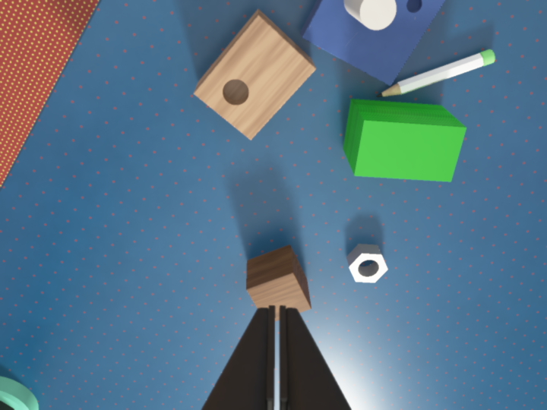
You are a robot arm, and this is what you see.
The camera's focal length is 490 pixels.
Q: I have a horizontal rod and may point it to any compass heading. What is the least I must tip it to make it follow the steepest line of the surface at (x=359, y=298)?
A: approximately 0 degrees
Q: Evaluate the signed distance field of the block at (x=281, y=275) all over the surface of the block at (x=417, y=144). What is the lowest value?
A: approximately 11 cm
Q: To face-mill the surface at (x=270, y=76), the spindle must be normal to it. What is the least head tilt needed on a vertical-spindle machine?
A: approximately 0 degrees
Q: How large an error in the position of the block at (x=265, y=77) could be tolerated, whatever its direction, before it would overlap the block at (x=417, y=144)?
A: approximately 5 cm
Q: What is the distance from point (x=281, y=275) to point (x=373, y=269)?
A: approximately 10 cm
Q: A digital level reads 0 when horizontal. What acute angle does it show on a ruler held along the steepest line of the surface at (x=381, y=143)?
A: approximately 0 degrees
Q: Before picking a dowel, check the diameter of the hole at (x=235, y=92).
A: approximately 2 cm
